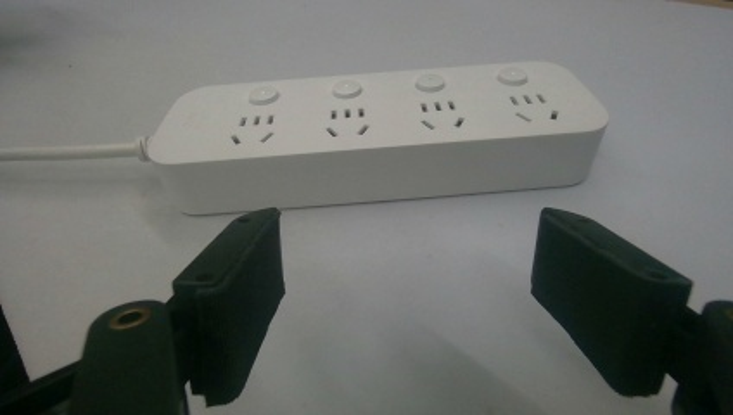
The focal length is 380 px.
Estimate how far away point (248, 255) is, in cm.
7.5
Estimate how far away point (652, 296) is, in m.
0.063
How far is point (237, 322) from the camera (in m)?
0.069
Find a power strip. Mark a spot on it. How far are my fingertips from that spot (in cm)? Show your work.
Where the fingertips would meet: at (395, 229), depth: about 11.2 cm
Power strip: at (443, 132), depth: about 15.8 cm
Forward = object depth - fingertip depth = 15.8 - 11.2 = 4.6 cm
Right of the fingertips: about 2.4 cm
Down from the fingertips: about -3.8 cm
Total distance = sqrt(forward^2 + right^2 + down^2) = sqrt(4.6^2 + 2.4^2 + (-3.8)^2) = 6.4 cm
